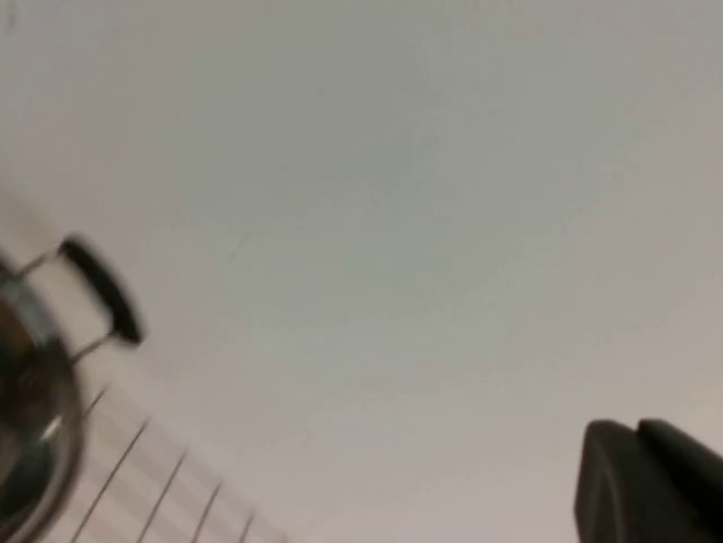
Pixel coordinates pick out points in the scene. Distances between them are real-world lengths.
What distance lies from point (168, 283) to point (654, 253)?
370 millimetres

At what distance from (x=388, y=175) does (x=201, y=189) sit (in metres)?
0.142

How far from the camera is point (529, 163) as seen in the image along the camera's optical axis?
468 mm

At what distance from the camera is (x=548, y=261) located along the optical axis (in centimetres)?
50.2

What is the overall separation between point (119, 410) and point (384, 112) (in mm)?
368

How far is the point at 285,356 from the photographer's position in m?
0.577

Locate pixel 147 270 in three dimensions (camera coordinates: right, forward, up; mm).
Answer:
(-172, 556, 12)

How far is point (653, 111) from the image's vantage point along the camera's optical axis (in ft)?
1.447

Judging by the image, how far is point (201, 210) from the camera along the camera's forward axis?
0.524 metres

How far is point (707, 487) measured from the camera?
3.64 inches

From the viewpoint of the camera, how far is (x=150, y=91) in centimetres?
48.4

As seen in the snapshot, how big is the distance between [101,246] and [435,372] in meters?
0.289

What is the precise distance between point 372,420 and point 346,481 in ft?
0.254

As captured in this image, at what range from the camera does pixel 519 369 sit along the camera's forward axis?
0.549 metres

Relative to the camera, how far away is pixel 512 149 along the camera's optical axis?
0.466 metres

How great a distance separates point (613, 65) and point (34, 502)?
0.434m

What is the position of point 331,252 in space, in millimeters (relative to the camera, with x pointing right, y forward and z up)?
(-21, 523, 26)

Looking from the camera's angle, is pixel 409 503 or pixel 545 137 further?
pixel 409 503

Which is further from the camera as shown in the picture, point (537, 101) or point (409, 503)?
point (409, 503)

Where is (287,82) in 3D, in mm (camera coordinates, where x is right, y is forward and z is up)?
(-49, 466, 138)
